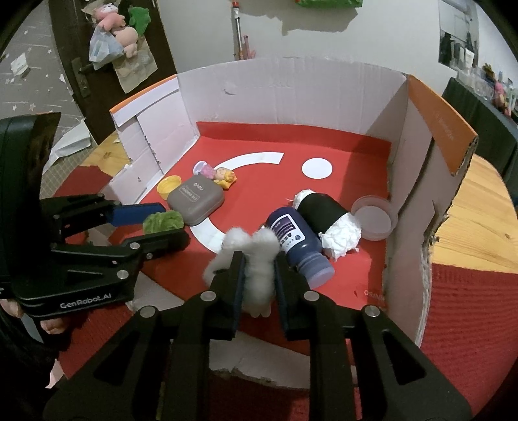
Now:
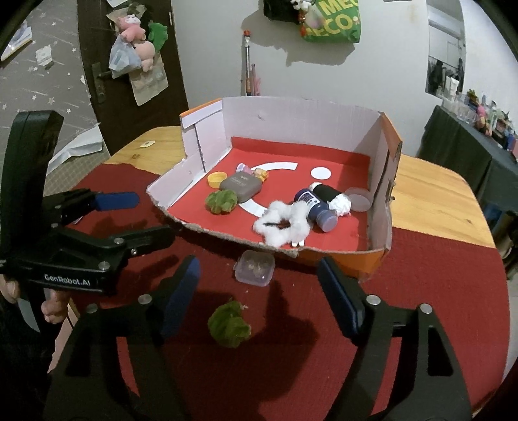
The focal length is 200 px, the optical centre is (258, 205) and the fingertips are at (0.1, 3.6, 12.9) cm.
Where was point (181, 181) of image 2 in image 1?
[129, 193]
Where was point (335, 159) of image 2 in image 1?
[339, 145]
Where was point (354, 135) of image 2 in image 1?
[367, 108]
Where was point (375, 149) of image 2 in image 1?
[400, 130]
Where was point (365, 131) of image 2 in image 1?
[383, 103]
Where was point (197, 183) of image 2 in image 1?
[149, 193]
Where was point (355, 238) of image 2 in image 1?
[363, 297]
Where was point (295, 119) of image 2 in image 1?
[277, 89]
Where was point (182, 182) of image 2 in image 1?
[130, 194]
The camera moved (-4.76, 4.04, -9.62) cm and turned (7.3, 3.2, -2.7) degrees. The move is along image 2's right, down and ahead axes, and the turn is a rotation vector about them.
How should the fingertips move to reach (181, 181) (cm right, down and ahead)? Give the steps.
In image 1: (129, 193)
Lens distortion: too large to triangulate
Estimated depth ~ 28.9 cm
Right of the camera ~ -11.8 cm
Down from the camera ~ -3.6 cm
Offset = (right, down, depth) - fingertips = (-11.8, -3.6, 28.9) - (0.1, 3.6, 12.9) = (-11.9, -7.2, 16.0) cm
Between the fingers? no
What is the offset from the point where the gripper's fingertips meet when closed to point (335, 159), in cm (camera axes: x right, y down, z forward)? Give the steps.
In image 1: (339, 145)
Lens distortion: small
Corrected for the turn = (339, 145) rotated by (-7.3, -3.2, 2.7) degrees = (326, 176)
Shift in y = 176 - 159 = 17 px
Pixels from centre = 176 - 205 = -29 px
Depth = (focal length * move down - pixels from centre * move ahead) / shift = (200 * 4.04 - (-29) * (-9.62)) / 17 = (808 - 278.98) / 17 = 529.02 / 17 = 31.1 cm
Right of the camera ~ 12.9 cm
Down from the camera ~ -7.7 cm
Offset = (right, down, depth) - fingertips = (12.9, -7.7, 31.1) - (0.1, 3.6, 12.9) = (12.8, -11.3, 18.2) cm
Between the fingers? no
